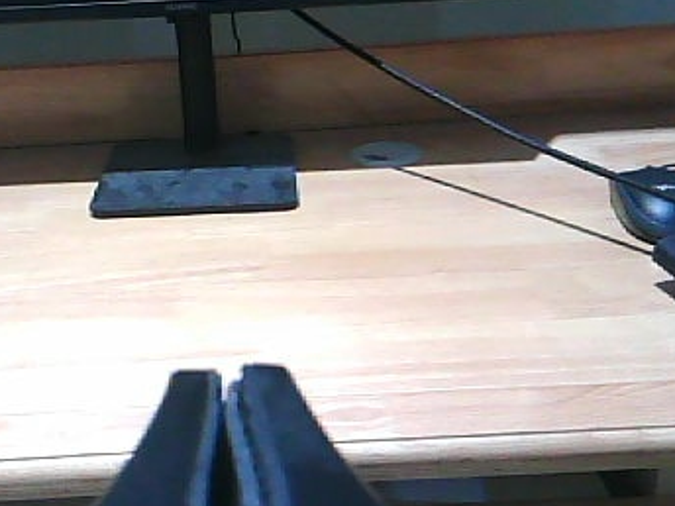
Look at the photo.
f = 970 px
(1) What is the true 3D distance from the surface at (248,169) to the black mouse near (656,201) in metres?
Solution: 0.334
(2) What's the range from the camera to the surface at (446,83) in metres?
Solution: 0.981
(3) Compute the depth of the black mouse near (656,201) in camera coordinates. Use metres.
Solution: 0.740
